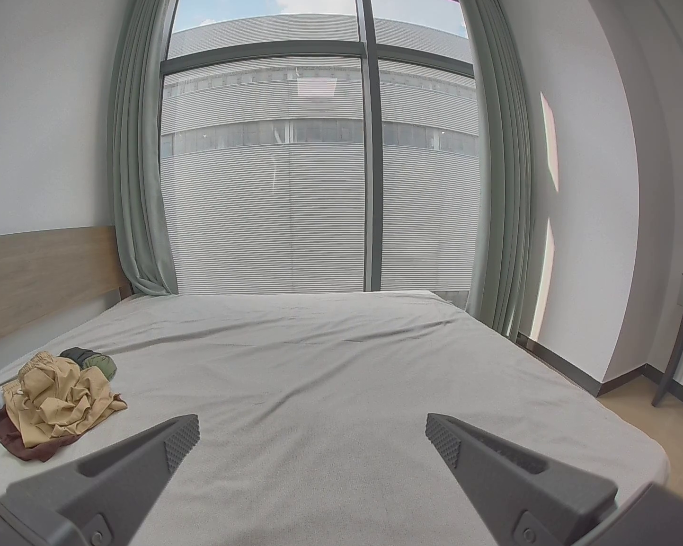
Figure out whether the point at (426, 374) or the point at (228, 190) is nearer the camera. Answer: The point at (426, 374) is nearer.
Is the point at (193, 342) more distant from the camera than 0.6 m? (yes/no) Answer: yes
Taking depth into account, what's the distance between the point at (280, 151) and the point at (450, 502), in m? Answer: About 1.72 m.
